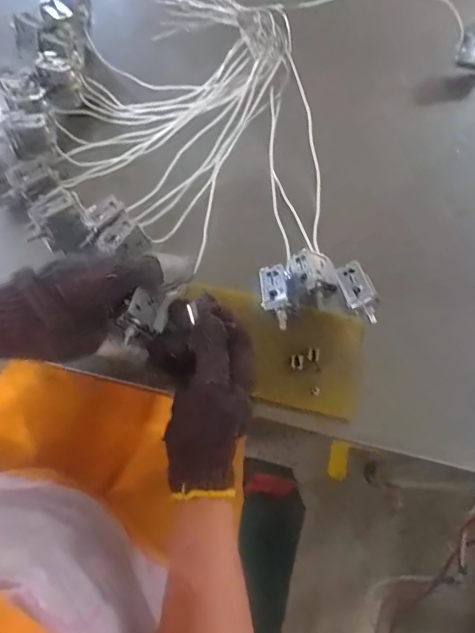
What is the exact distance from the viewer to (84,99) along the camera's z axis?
0.52 metres

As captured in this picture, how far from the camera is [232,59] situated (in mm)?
441

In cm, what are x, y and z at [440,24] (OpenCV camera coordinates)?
(24.2, -34.8, 52.9)

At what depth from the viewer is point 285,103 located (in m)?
0.54

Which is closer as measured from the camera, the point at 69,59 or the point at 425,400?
the point at 425,400

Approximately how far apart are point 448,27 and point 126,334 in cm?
52.2

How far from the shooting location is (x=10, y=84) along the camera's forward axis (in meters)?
0.48

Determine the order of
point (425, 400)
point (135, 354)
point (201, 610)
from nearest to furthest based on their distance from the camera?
1. point (201, 610)
2. point (135, 354)
3. point (425, 400)

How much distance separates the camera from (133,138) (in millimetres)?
503

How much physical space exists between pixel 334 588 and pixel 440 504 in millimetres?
341

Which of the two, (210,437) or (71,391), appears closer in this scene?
(210,437)

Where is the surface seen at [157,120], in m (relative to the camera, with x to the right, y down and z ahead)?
(-0.090, -0.221, 0.498)

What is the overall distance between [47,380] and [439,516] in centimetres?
101.2

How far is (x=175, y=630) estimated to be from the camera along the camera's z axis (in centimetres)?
31.9

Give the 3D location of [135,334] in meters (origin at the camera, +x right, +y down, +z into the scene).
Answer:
(-0.084, 0.015, 0.365)

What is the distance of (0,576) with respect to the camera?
0.983 ft

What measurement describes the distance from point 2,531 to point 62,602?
0.08m

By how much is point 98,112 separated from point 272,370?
0.37m

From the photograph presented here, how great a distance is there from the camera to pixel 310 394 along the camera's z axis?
1.343 ft

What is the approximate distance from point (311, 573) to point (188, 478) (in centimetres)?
103.7

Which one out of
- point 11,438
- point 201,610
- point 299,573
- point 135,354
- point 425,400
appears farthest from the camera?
point 299,573

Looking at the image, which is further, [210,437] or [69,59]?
[69,59]

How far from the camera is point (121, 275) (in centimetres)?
33.9
